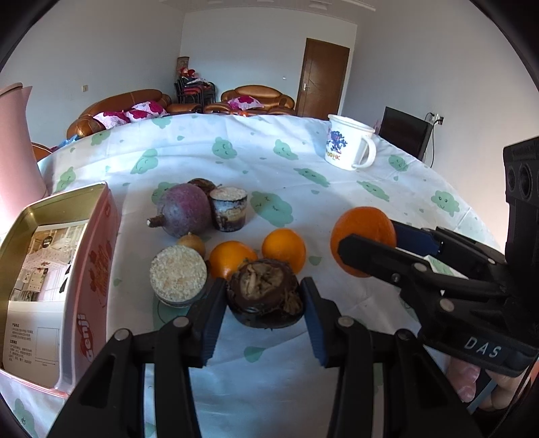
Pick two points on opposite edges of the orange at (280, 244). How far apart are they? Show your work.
Real size ~ 3.5 cm
Edge pixels: (266, 237), (305, 258)
Apparent size = sqrt((305 - 266)**2 + (258 - 237)**2) = 44 px
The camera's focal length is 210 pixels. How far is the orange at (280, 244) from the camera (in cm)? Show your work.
Depth = focal length * real size / apparent size = 210 * 3.5 / 44 = 16.7 cm
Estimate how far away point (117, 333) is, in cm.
6.1
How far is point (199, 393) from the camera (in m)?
0.088
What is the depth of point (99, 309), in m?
0.107
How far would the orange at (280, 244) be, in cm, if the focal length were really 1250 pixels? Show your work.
Depth = focal length * real size / apparent size = 1250 * 3.5 / 44 = 99.4 cm
